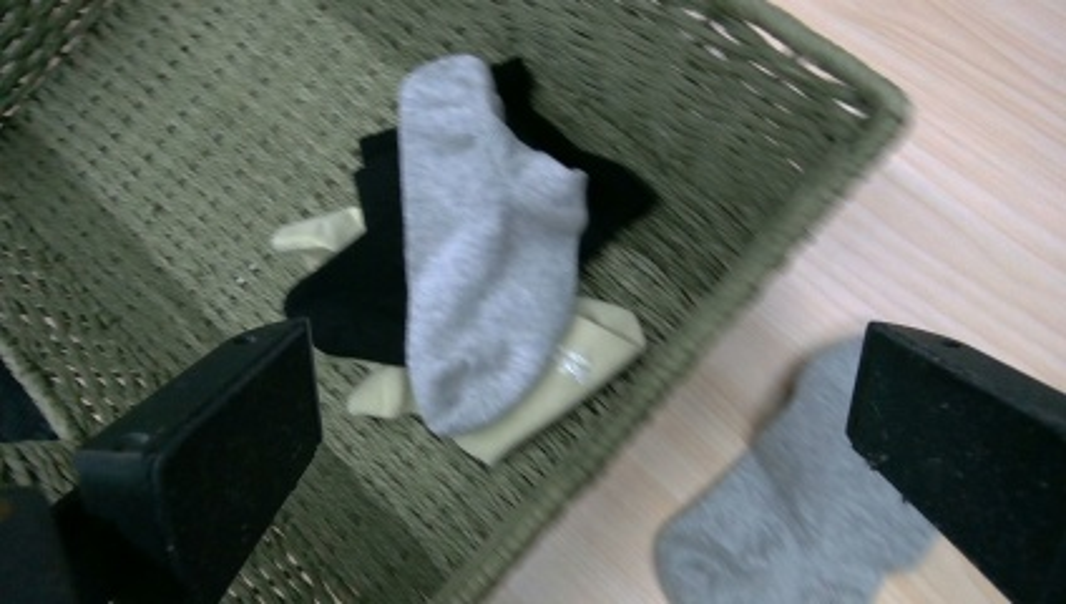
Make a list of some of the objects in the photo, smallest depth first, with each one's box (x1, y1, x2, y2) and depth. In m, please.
beige sock: [272, 206, 365, 269], 0.214 m
gray sock: [400, 55, 586, 435], 0.215 m
black sock: [284, 60, 656, 365], 0.218 m
gray sock: [656, 340, 935, 604], 0.229 m
beige sock: [347, 299, 646, 466], 0.230 m
green woven basket: [0, 0, 905, 604], 0.305 m

